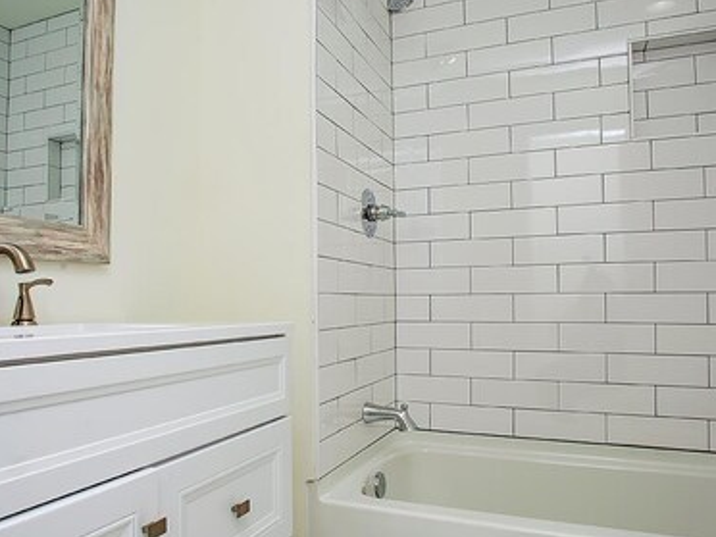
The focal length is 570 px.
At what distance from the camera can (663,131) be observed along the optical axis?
6.74 feet

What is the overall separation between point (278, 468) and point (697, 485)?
4.61 feet

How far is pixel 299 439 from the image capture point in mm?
1641

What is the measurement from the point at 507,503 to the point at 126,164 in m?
1.70

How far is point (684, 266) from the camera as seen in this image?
2008mm

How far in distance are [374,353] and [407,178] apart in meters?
0.74

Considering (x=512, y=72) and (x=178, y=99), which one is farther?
(x=512, y=72)

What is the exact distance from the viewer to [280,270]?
170 centimetres

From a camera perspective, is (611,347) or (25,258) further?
(611,347)

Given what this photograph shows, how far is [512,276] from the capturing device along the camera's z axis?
219 cm

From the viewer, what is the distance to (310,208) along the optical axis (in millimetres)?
1670

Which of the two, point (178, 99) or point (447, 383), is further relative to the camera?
point (447, 383)

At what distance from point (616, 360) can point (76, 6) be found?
2.00 meters

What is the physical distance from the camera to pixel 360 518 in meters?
1.58

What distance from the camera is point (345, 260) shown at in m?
1.87

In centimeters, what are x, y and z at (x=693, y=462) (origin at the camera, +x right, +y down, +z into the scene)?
(109, 64, 192)

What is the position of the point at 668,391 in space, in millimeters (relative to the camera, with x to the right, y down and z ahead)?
(1055, 425, 2004)

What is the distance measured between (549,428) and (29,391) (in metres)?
1.86

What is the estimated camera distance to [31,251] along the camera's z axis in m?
1.24

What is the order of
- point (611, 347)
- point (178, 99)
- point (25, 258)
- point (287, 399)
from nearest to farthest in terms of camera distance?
point (25, 258)
point (287, 399)
point (178, 99)
point (611, 347)

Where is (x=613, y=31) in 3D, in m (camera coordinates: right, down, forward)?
(0.90, -0.84, 2.13)

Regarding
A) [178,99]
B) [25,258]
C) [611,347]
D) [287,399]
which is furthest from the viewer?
[611,347]

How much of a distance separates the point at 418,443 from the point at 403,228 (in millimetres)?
853
